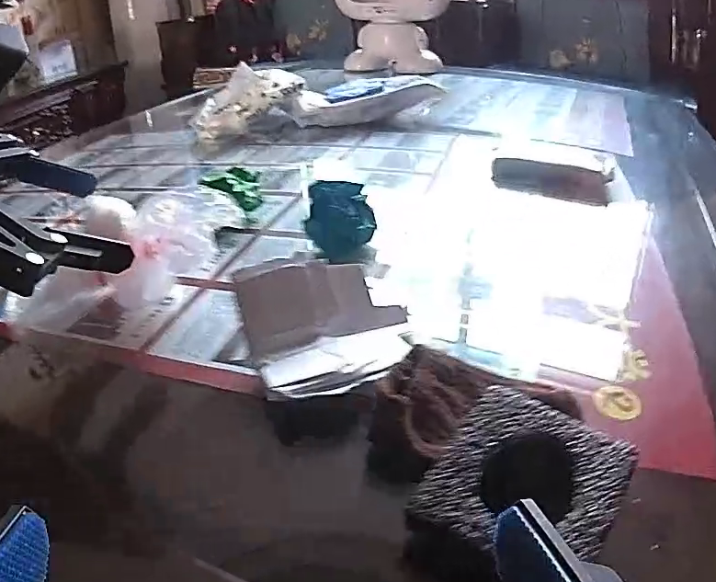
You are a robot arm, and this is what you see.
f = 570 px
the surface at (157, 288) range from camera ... 32.9 centimetres
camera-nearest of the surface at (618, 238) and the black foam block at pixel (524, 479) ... The black foam block at pixel (524, 479)
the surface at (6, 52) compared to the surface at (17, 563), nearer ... The surface at (17, 563)
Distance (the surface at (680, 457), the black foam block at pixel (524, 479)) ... 8.7 centimetres
